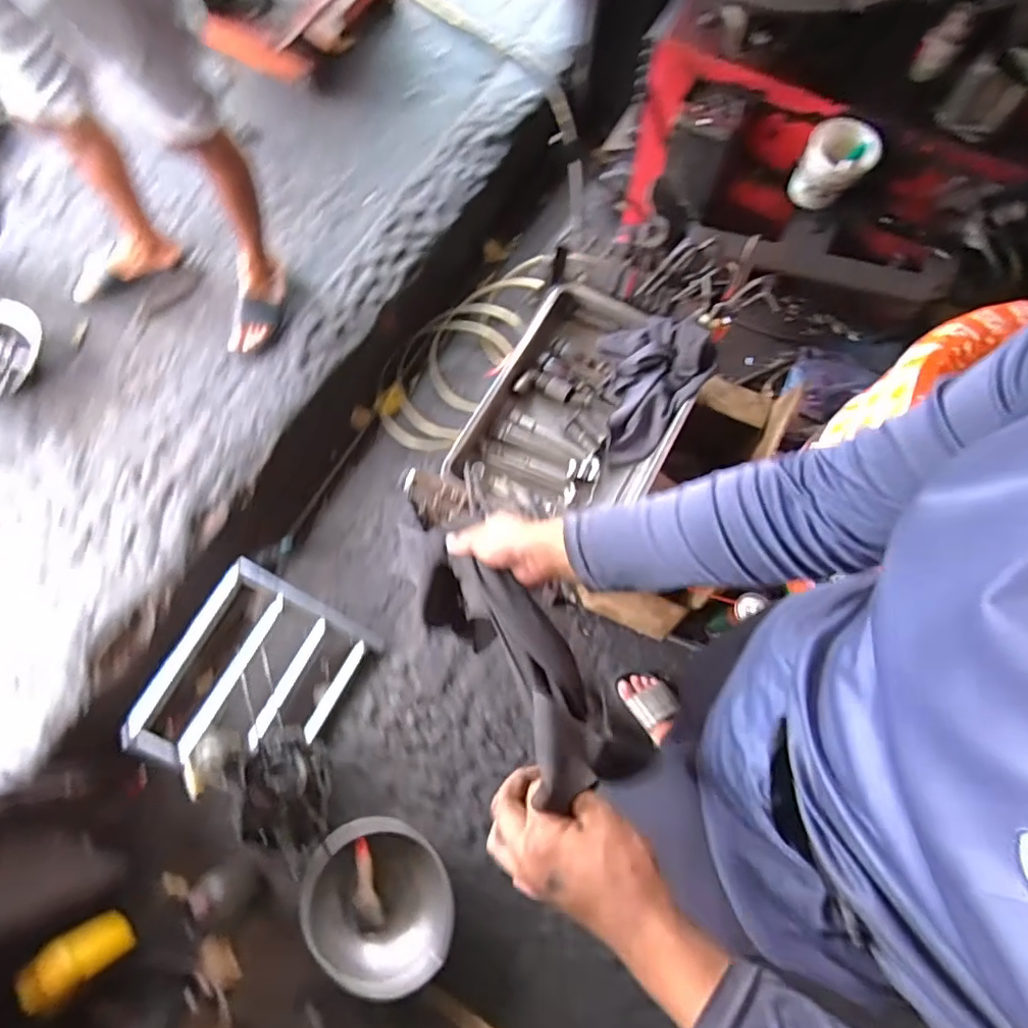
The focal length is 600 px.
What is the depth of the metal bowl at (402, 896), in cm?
119.0
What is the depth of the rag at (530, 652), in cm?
55.9
